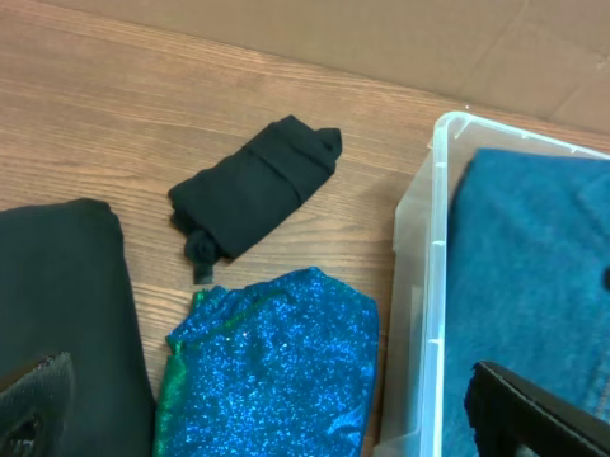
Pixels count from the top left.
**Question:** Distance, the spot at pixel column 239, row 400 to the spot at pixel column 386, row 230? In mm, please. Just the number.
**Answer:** 272

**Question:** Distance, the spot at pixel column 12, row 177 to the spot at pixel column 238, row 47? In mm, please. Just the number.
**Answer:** 348

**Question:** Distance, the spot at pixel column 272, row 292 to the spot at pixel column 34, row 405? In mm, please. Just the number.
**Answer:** 280

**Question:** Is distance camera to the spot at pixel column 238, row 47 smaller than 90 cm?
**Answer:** yes

